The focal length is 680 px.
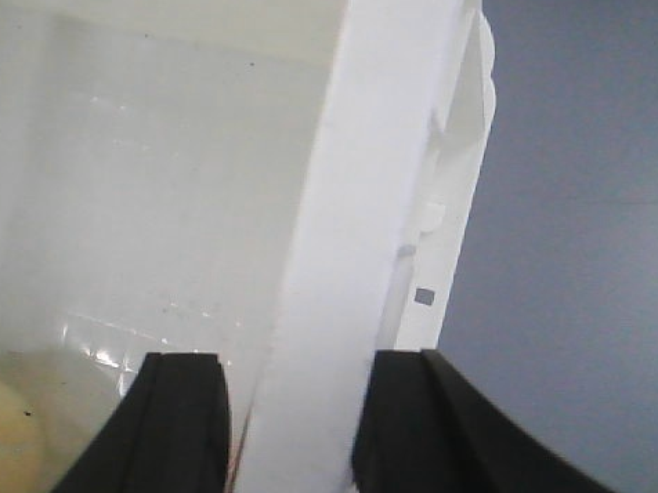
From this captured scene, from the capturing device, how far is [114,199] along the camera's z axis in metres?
0.346

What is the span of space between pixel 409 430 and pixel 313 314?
0.020 metres

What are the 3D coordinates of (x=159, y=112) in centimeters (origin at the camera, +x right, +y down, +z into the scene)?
(-8.6, -6.8, 34.2)

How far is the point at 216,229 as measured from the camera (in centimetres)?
33.9

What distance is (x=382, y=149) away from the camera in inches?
3.75

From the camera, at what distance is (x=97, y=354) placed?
0.351 metres

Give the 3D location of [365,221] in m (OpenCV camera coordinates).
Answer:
(0.005, -0.003, 0.095)

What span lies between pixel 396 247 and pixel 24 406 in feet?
0.856

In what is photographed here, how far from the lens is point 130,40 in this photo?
1.127 ft

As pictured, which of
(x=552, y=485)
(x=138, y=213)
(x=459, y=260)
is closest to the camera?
(x=552, y=485)

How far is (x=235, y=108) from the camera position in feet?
1.107

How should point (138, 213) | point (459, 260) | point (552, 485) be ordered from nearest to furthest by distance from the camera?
point (552, 485) < point (138, 213) < point (459, 260)

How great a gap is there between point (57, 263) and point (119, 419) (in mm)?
285

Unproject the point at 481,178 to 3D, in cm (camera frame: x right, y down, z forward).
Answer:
(11.2, -5.0, 51.0)

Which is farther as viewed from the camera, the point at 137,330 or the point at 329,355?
the point at 137,330

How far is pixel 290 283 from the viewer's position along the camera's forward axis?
0.315 feet

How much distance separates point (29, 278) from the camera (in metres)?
0.354

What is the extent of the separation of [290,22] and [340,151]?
7.93 inches

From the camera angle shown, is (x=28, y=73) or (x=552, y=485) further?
(x=28, y=73)

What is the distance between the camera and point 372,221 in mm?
95

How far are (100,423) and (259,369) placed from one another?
0.085 m

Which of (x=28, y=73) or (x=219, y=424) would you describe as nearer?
(x=219, y=424)
